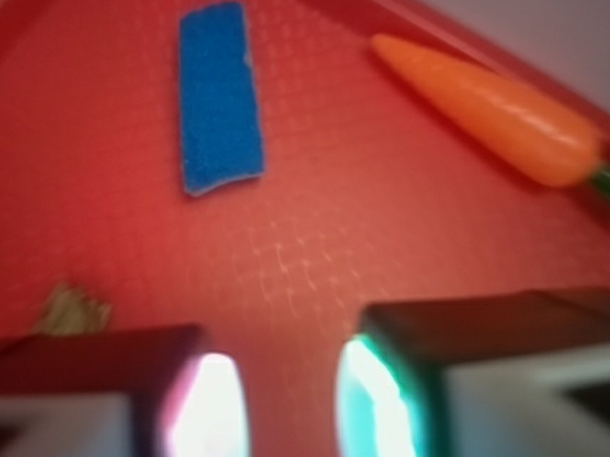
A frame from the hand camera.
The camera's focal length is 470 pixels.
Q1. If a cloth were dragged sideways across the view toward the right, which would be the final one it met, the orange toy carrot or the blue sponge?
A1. the orange toy carrot

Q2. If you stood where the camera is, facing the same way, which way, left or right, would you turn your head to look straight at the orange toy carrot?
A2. right

